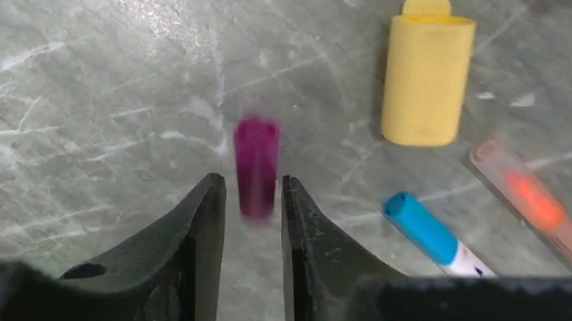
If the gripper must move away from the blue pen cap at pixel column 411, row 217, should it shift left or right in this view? left
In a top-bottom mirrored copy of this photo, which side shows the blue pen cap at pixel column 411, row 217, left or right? right
